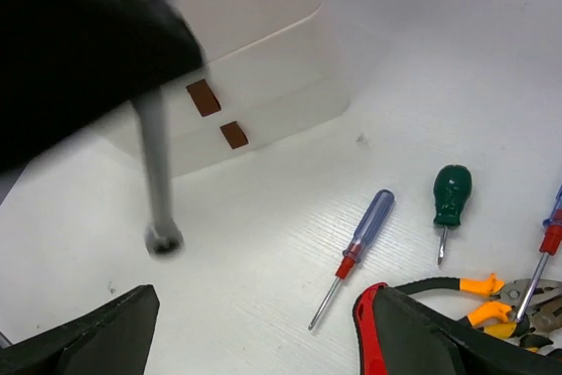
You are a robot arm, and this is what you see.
> Is the blue-handled screwdriver at (368, 230) within 40 centimeters of the gripper's fingertips in a straight line? Write 1 for yes and 0 for no.
1
> quick check: gripper to the left of the green screwdriver at (452, 185)? Write 1 for yes and 0 for no.
1
